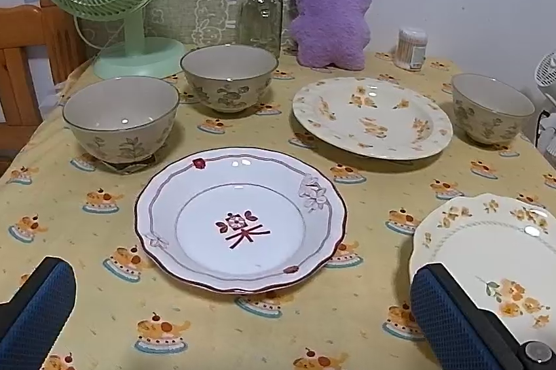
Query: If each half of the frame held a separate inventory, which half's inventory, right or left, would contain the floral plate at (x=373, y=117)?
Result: Right
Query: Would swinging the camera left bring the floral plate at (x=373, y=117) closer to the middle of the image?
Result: No
